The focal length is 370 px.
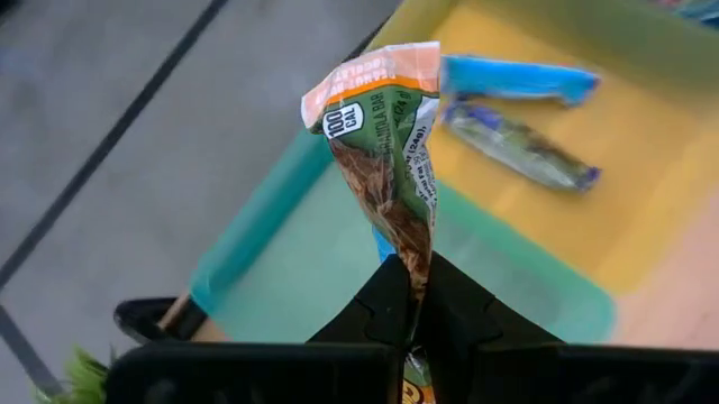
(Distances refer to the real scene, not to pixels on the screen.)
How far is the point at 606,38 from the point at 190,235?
4.411 ft

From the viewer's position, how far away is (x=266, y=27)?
1.48 metres

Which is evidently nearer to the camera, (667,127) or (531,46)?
(667,127)

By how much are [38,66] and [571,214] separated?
2.29 meters

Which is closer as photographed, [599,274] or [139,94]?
[599,274]

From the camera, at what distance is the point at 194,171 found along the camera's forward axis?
4.547ft

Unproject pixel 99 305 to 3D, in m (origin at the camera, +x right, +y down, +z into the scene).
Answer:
(-0.971, 0.371, 1.328)

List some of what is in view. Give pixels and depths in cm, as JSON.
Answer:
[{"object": "granola bar", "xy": [382, 146], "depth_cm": 8.4}]

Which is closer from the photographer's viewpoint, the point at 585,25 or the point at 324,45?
the point at 585,25

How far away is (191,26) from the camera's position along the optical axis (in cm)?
156.3

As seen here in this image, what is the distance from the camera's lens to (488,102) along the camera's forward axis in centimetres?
33.6

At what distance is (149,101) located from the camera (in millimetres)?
1507

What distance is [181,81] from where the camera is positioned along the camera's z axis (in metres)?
1.50

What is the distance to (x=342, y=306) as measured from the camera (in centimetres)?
31.7

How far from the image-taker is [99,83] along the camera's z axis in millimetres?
1593

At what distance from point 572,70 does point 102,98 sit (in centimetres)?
185.9

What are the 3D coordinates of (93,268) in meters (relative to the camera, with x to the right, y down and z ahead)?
(-1.024, 0.242, 1.372)

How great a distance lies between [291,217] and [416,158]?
0.27 m
